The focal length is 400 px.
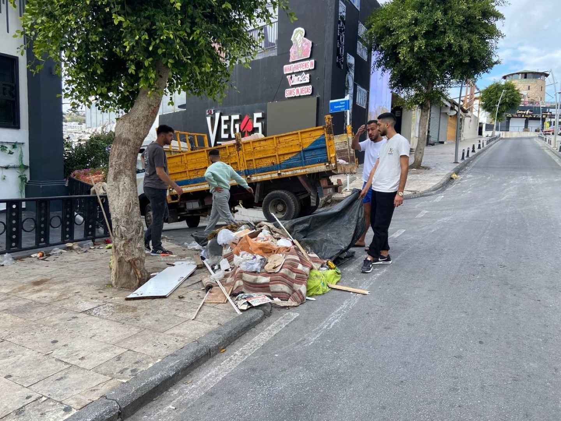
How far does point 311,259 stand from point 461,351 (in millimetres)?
2435

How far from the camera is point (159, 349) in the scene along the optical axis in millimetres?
3262

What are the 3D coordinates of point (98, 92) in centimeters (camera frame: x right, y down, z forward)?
(-212, -138, 471)

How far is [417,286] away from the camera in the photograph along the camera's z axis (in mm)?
4770

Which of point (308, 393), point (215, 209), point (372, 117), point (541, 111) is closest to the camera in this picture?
point (308, 393)

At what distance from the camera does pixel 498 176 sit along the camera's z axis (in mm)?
17797

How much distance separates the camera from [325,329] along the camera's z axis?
373cm

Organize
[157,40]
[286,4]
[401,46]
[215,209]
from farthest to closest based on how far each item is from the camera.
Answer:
[401,46] > [215,209] > [286,4] > [157,40]

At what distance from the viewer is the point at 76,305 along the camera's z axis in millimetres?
4262

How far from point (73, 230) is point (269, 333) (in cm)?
472

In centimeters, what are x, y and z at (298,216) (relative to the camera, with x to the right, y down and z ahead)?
(42, 15, 960)

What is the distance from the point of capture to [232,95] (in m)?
19.1

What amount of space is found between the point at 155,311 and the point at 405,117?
28.3m

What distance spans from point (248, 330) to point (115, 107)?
341 centimetres

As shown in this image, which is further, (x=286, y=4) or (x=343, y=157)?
(x=343, y=157)

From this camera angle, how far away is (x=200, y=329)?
12.0ft

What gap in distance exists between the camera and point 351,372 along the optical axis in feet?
9.78

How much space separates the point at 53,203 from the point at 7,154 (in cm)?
455

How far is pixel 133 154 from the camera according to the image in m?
4.78

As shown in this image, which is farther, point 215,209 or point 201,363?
point 215,209

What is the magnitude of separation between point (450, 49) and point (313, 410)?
1756cm

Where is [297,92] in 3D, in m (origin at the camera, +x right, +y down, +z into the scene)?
(0.70, -4.86, 16.73)

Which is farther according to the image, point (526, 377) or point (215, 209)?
point (215, 209)
